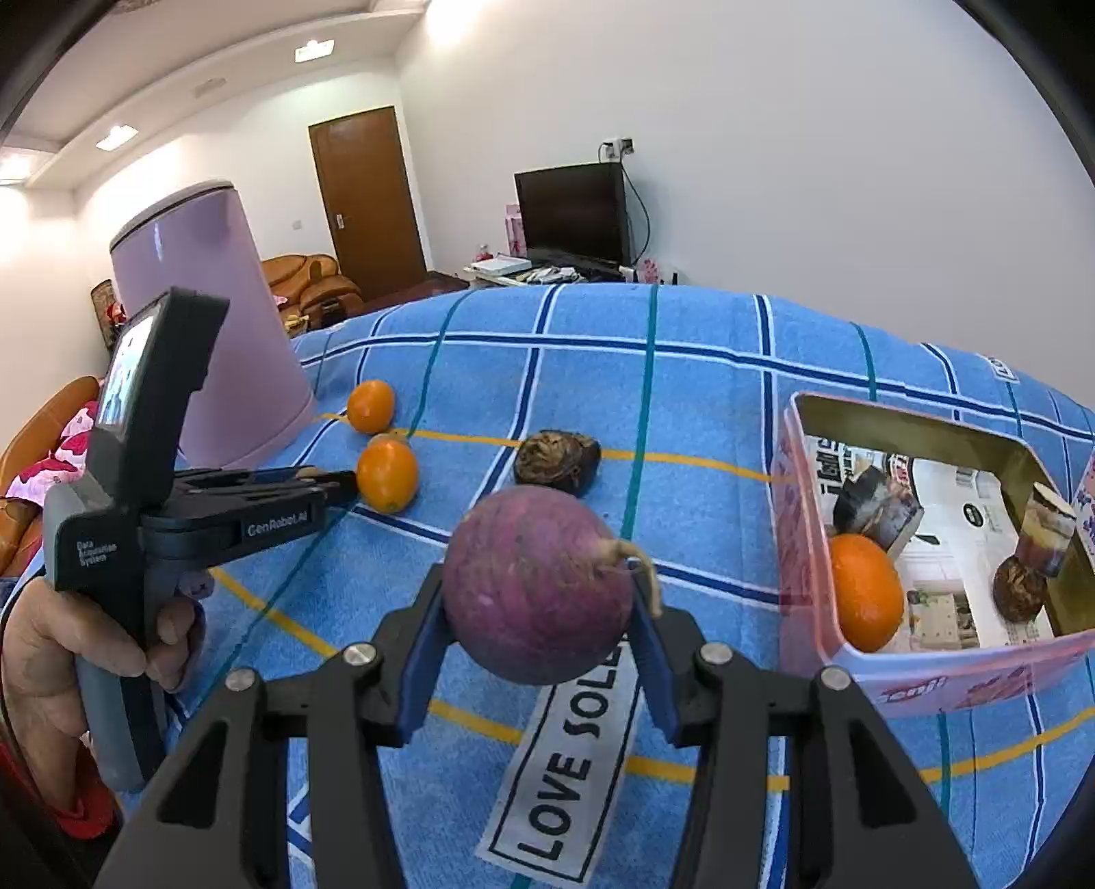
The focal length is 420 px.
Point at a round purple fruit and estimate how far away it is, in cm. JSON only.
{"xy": [527, 568], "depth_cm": 8.6}
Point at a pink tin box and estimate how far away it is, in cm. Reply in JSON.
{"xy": [801, 548], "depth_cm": 13.2}
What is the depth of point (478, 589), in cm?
8.7
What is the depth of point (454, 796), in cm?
10.6
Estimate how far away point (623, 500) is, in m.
0.205
